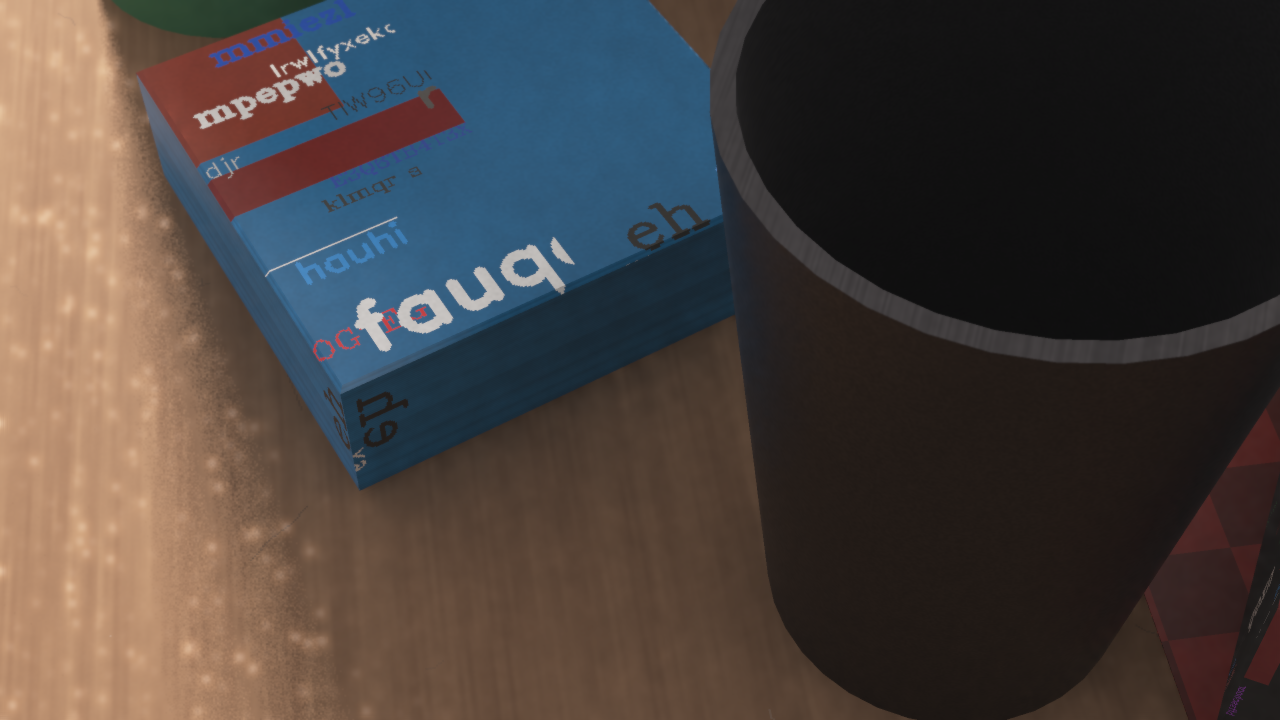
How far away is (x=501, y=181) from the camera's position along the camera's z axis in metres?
0.310

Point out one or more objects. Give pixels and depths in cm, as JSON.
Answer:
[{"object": "box", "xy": [450, 204], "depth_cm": 30.7}]

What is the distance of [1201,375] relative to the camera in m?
0.201

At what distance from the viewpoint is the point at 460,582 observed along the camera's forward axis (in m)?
0.294

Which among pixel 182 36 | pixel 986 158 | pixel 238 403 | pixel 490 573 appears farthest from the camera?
pixel 182 36

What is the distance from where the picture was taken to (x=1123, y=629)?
0.948 ft

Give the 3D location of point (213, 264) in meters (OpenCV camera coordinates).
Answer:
(-0.074, -0.017, 0.334)

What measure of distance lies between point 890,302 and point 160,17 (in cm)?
21.5

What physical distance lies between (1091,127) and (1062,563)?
63 mm

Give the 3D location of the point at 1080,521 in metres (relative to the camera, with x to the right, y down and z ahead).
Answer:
(0.051, 0.019, 0.225)

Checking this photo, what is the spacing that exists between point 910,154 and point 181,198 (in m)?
0.139

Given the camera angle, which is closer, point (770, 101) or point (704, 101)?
point (770, 101)

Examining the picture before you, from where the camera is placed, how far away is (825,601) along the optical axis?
0.264 metres

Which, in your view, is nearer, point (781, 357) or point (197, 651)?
point (781, 357)

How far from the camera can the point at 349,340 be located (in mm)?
289

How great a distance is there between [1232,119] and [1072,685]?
3.41 inches

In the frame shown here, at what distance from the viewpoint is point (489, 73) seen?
326 mm

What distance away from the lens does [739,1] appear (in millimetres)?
229
